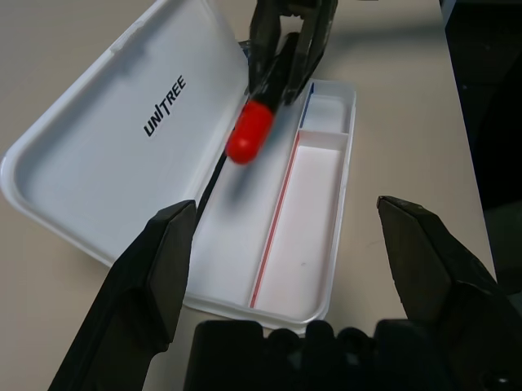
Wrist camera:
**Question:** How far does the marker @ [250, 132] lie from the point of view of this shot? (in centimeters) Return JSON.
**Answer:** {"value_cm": 18.4}

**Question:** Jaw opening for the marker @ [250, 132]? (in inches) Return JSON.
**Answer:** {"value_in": 0.7}

